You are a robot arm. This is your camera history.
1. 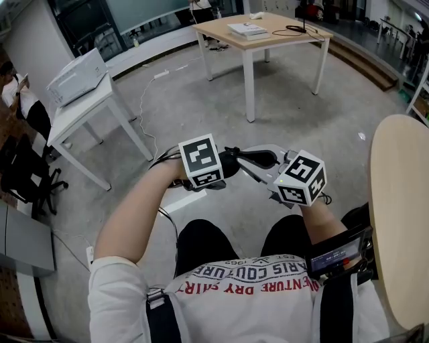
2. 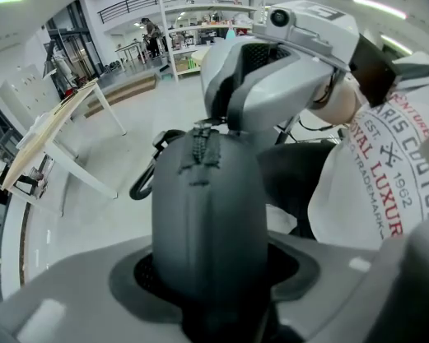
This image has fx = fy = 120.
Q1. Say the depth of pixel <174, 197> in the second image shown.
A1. About 6.5 cm.

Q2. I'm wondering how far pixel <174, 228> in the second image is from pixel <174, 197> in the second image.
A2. About 1.7 cm.

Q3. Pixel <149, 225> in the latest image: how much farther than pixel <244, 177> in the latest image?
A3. About 74.5 cm.

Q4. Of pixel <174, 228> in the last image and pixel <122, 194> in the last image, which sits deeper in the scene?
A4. Pixel <122, 194> in the last image.

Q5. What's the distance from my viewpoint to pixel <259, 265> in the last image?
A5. About 6.2 cm.

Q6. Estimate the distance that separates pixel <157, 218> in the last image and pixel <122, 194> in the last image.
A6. About 116.8 cm.

